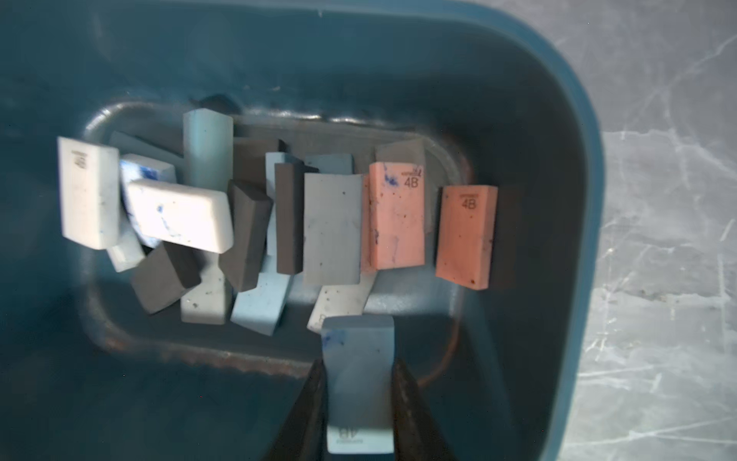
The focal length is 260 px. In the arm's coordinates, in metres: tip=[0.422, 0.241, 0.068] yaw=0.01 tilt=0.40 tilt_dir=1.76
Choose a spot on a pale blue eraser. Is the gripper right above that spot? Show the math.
Pale blue eraser: pixel (357, 379)
Where the gripper would land: (362, 372)
Error right in the image ≈ -0.001 m
Error up in the image ≈ 0.003 m
Image right, in the arm's axes = (cos(yaw), sin(yaw)) = (cos(0.01), sin(0.01)) = (1.000, 0.010)
Image up, in the arm's axes = (-sin(yaw), cos(yaw)) = (-0.010, 1.000)
Move = error right × image right + error up × image up = -0.001 × (1.000, 0.010) + 0.003 × (-0.010, 1.000) = (-0.001, 0.003) m
Goal = tip + move = (0.422, 0.241) + (-0.001, 0.003) = (0.421, 0.244) m
Length of the move = √((-0.001)² + 0.003²) = 0.003 m
Lined up (within 0.02 m)? 0.003 < 0.02, so yes
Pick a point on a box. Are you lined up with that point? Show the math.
Box: pixel (579, 159)
Where the gripper would land: (362, 372)
Error right in the image ≈ 0.063 m
Error up in the image ≈ 0.070 m
Image right, in the arm's axes = (cos(yaw), sin(yaw)) = (cos(0.01), sin(0.01)) = (1.000, 0.010)
Image up, in the arm's axes = (-sin(yaw), cos(yaw)) = (-0.010, 1.000)
Move = error right × image right + error up × image up = 0.063 × (1.000, 0.010) + 0.070 × (-0.010, 1.000) = (0.062, 0.071) m
Goal = tip + move = (0.422, 0.241) + (0.062, 0.071) = (0.484, 0.312) m
Length of the move = √(0.062² + 0.071²) = 0.094 m
Lined up (within 0.02 m)? 0.094 ≥ 0.02, so no
